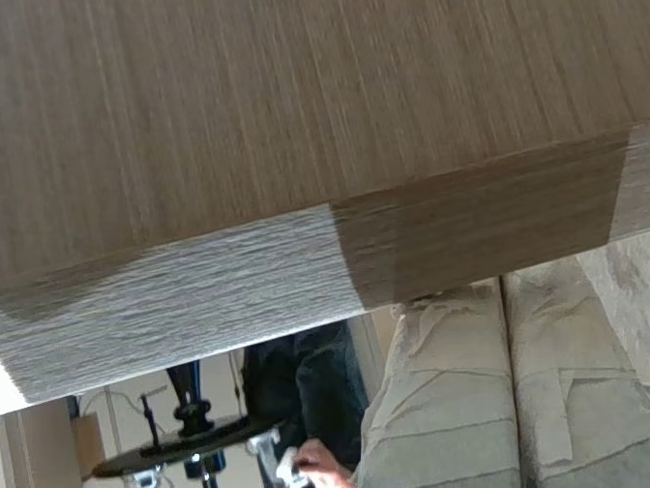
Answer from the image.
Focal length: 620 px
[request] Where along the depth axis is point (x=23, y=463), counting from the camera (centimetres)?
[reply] Roughly 139.7 cm from the viewpoint.
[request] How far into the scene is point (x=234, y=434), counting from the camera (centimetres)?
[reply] 157.1 cm.
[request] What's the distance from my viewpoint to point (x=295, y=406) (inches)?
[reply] I'd say 67.8 in.
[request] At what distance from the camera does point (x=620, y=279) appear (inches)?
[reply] Its depth is about 12.9 in.
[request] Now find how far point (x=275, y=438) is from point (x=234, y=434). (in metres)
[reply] Roughly 0.192 m in a straight line.
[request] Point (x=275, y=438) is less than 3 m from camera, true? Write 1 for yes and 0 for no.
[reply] 1
